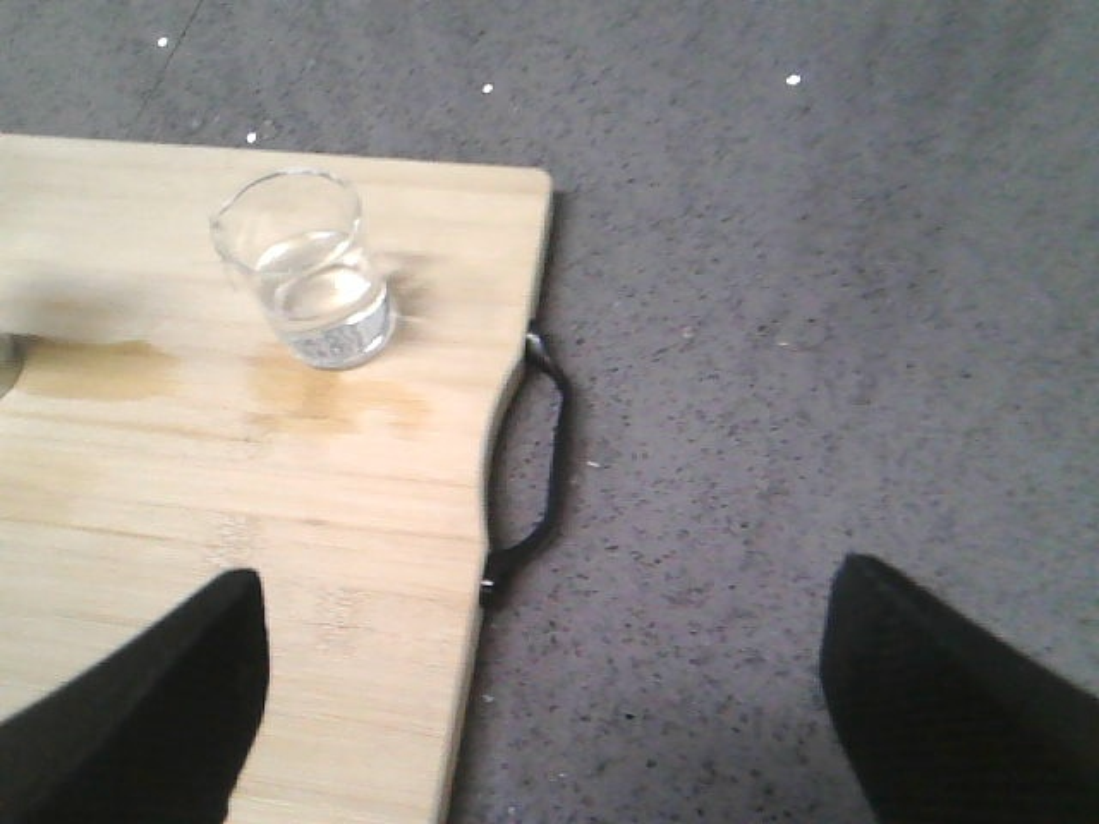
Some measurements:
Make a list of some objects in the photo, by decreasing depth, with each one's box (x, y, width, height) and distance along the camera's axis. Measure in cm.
- silver metal object: [0, 333, 22, 64]; 32.7 cm
- wooden tray: [0, 136, 551, 688]; 30.6 cm

